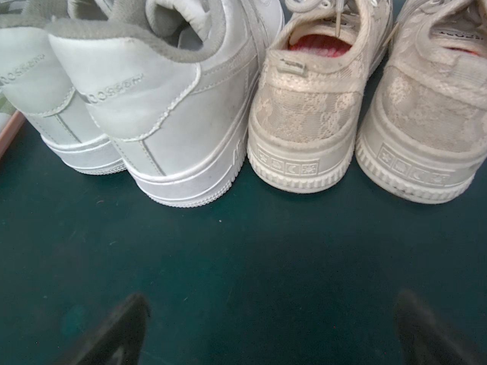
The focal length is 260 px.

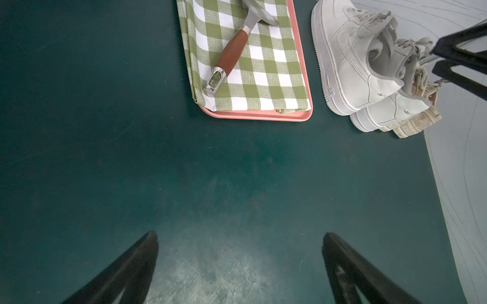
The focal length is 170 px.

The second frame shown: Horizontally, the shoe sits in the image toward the right.
